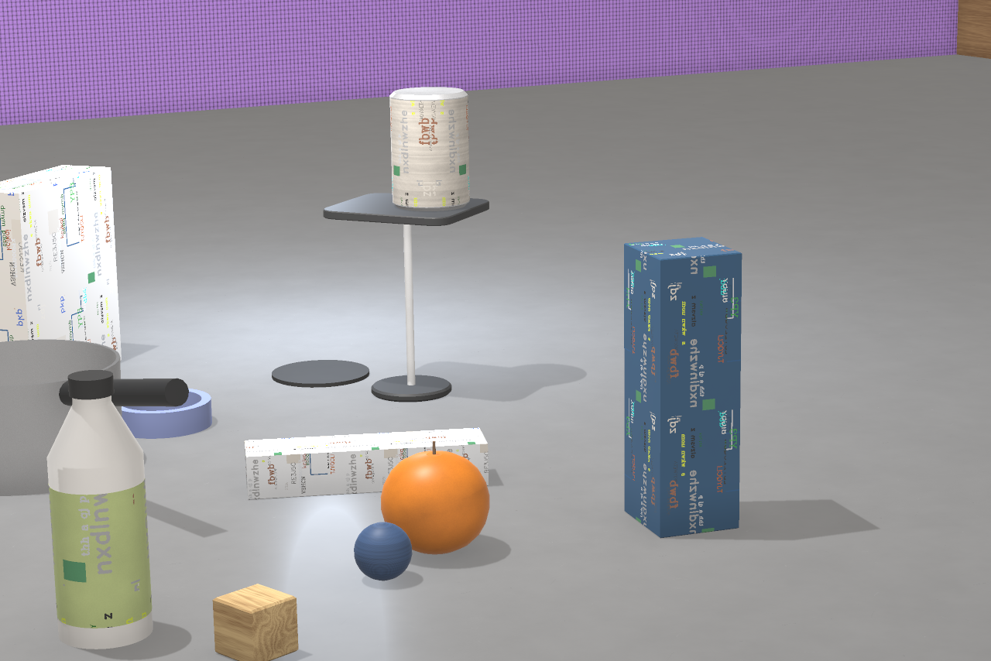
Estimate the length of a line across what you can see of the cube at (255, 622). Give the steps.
True size ≈ 5.6 cm
Endpoints: (213, 624), (297, 621)
Size in pixels = sqrt((297 - 213)^2 + (624 - 621)^2) = 84 px
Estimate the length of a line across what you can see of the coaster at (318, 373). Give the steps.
True size ≈ 9.8 cm
Endpoints: (272, 373), (368, 373)
Size in pixels = 368 - 272 = 96 px
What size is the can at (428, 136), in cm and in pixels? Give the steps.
True size ≈ 11.6 cm
Endpoints: (428, 87), (430, 210)
Size in pixels = sqrt((430 - 428)^2 + (210 - 87)^2) = 123 px
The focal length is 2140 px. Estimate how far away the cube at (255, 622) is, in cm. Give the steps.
Depth = focal length * true size / size in pixels = 2140 * 5.6 / 84 = 142.7 cm
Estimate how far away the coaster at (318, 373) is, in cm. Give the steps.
Depth = focal length * true size / size in pixels = 2140 * 9.8 / 96 = 218.5 cm
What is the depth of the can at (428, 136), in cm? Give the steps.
Depth = focal length * true size / size in pixels = 2140 * 11.6 / 123 = 201.8 cm
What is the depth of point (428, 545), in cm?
160.3
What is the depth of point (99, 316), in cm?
220.4
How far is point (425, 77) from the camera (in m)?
4.521
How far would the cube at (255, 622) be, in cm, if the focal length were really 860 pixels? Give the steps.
Depth = focal length * true size / size in pixels = 860 * 5.6 / 84 = 57.3 cm
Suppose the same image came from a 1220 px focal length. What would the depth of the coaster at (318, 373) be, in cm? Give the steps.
Depth = focal length * true size / size in pixels = 1220 * 9.8 / 96 = 124.5 cm
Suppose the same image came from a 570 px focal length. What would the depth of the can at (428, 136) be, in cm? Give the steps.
Depth = focal length * true size / size in pixels = 570 * 11.6 / 123 = 53.8 cm
